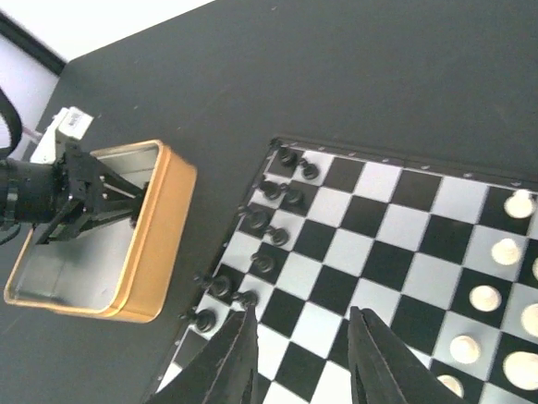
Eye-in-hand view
- How far must you still advance to be level with the black pawn at [309, 169]?
- 0.229 meters
- My fingers vs the board at [395, 232]: how far apart, left to right?
- Right: 0.072 meters
- how much do we shift the wrist sideways to center the fingers on the black pawn at [309, 169]
- Right: 0.008 meters
- Tell me how much farther the gripper must advance to line up with the board at [395, 232].
- 0.165 meters
